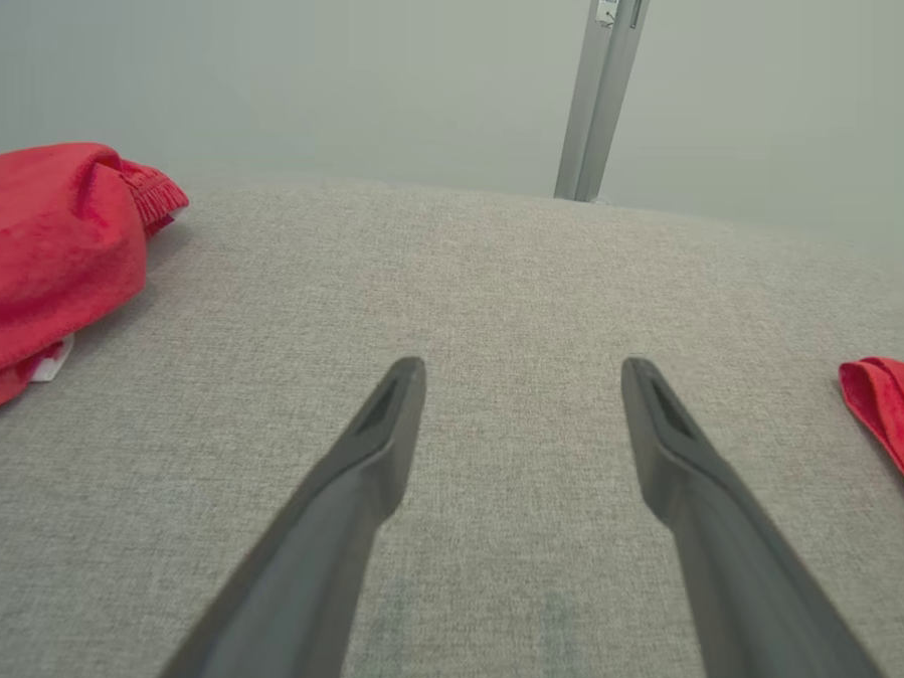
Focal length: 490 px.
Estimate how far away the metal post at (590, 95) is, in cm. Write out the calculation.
Physical size: about 7.0 cm
Edges: (573, 92), (622, 103)
Size in the image = sqrt((622 - 573)^2 + (103 - 92)^2) = 50 px
Distance from the camera = focal length * physical size / size in the image = 490 * 7.0 / 50 = 68.6 cm
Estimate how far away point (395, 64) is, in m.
0.599
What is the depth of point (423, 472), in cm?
17.7
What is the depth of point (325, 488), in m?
0.073
